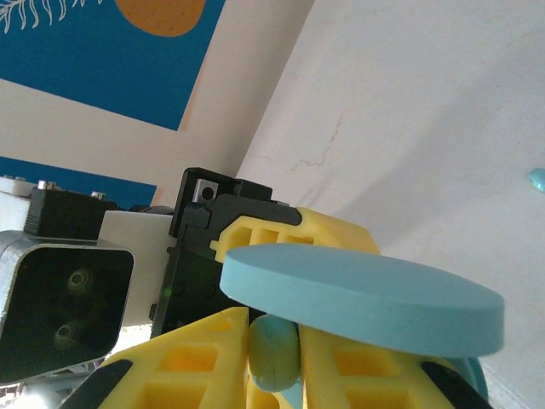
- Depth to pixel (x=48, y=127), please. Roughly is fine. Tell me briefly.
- Measured from the camera, pixel (x=48, y=127) is 544 mm away.
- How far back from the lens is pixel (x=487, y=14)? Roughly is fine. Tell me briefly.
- The distance between the lens and pixel (x=487, y=14) is 354 mm.
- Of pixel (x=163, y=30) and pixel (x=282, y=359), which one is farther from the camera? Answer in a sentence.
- As for pixel (x=282, y=359) and pixel (x=163, y=30), the farther away is pixel (x=163, y=30).
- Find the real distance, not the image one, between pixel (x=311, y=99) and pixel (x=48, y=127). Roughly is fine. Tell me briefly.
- Pixel (x=311, y=99) and pixel (x=48, y=127) sit about 434 mm from each other.
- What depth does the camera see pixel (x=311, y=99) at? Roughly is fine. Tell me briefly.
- Measured from the camera, pixel (x=311, y=99) is 554 mm away.
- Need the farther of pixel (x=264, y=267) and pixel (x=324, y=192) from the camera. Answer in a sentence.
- Of the pair pixel (x=264, y=267) and pixel (x=324, y=192), the one farther out is pixel (x=324, y=192).
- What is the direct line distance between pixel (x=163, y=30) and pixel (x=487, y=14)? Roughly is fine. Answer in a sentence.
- The direct distance between pixel (x=163, y=30) and pixel (x=487, y=14) works out to 461 mm.
